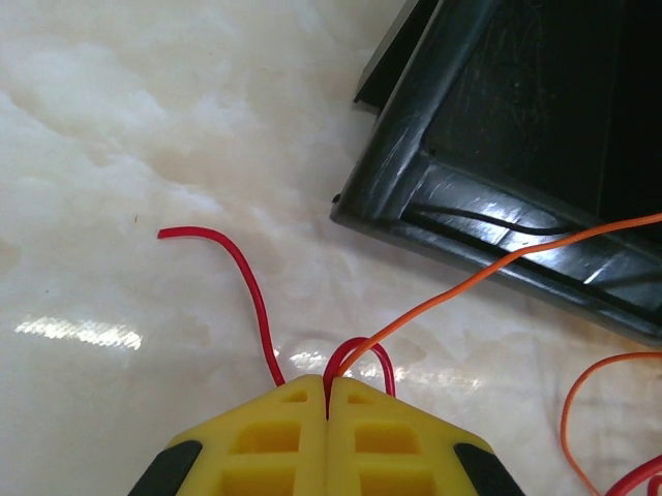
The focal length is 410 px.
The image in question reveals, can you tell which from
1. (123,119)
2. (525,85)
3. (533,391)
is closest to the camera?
(123,119)

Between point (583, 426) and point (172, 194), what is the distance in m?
0.16

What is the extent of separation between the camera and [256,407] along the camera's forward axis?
7.6cm

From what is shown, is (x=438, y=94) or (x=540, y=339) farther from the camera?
(x=540, y=339)

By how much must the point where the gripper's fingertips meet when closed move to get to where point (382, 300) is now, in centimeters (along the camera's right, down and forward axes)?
(1.8, -1.8, 4.0)

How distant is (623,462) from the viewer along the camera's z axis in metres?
0.15

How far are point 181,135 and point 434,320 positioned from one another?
0.332 feet

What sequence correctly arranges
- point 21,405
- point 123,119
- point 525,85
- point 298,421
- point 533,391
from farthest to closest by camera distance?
point 525,85 > point 533,391 > point 123,119 > point 21,405 > point 298,421

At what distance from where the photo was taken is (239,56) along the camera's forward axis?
135mm

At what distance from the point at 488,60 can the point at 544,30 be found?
0.04 metres

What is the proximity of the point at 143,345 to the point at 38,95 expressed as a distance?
0.08 meters

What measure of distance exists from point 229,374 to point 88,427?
0.04m

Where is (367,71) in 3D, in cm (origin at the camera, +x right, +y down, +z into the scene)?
(1.5, -6.0, 13.6)

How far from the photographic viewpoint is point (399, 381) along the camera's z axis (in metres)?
0.13

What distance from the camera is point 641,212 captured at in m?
0.14

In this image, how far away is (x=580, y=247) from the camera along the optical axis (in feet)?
0.36

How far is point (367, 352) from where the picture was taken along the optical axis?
0.13m

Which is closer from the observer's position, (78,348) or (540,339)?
(78,348)

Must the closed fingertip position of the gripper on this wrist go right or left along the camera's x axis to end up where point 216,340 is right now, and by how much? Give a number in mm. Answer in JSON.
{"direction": "left", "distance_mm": 32}

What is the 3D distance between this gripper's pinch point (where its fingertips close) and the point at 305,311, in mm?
36

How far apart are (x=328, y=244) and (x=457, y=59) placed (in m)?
0.07

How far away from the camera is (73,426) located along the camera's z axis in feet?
0.34

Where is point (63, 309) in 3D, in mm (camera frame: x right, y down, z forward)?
(-69, 15, 107)

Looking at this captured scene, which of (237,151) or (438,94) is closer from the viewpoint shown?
(438,94)

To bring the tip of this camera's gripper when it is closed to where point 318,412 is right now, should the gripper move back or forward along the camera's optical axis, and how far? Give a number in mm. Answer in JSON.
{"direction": "back", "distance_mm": 20}

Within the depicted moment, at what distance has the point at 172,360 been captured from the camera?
0.11 meters

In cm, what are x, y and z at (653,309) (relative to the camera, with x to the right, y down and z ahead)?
(9.6, 1.7, 11.8)
